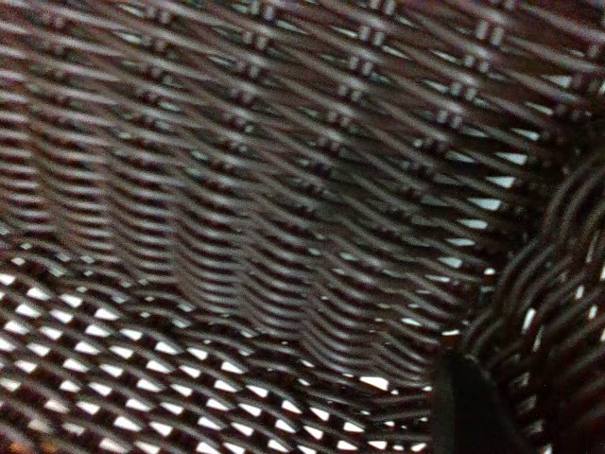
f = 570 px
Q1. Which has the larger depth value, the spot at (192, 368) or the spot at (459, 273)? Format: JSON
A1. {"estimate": "spot at (192, 368)"}

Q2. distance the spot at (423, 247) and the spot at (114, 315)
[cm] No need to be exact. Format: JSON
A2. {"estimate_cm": 11}

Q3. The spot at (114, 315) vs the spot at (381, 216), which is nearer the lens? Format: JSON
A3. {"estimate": "spot at (381, 216)"}

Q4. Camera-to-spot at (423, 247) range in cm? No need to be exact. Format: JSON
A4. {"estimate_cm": 17}

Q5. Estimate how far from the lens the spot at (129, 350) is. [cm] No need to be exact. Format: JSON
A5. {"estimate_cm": 20}

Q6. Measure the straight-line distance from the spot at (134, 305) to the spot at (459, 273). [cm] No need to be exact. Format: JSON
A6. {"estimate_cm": 11}

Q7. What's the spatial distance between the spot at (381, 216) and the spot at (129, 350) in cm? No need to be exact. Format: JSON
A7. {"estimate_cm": 10}

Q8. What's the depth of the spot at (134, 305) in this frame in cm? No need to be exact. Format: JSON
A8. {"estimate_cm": 21}

